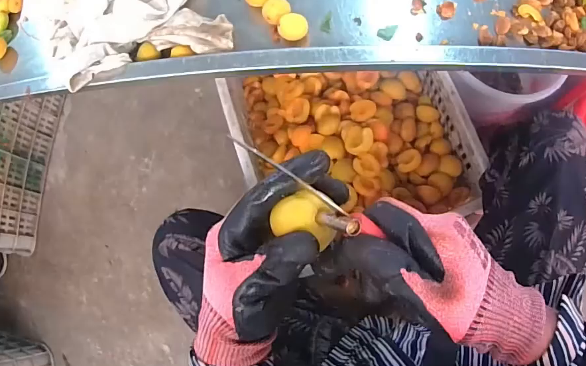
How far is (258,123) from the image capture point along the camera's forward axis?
2.584 ft

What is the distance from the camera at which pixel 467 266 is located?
0.22 m

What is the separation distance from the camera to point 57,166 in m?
1.01

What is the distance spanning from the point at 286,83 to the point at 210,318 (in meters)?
0.57

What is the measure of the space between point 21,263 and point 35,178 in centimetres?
26.0

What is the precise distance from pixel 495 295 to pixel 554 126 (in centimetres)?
28.4

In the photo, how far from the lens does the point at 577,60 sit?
0.40 m

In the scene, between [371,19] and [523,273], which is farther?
[371,19]

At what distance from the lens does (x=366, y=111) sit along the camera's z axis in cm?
66.7

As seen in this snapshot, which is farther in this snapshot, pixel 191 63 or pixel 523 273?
pixel 191 63

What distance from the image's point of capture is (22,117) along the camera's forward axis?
0.89 m

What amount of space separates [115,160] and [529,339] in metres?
0.99

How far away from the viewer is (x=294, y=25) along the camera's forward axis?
49.3cm

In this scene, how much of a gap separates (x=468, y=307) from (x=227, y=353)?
0.564ft

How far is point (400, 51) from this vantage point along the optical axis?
17.71 inches

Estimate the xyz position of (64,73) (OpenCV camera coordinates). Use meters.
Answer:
(-0.316, -0.143, 0.480)

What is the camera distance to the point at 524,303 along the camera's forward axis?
224 mm

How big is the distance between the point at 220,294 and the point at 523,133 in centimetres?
39.1

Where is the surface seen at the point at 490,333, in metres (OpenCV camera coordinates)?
(0.118, 0.095, 0.217)

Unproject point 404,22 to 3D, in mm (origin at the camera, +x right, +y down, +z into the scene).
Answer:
(145, -214, 498)
